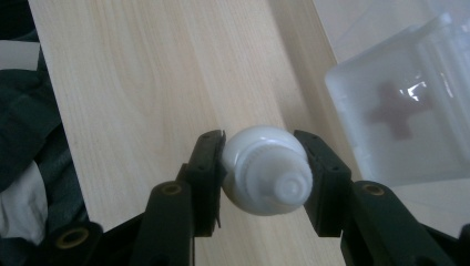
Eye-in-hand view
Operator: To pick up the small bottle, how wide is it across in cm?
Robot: 2.7 centimetres.
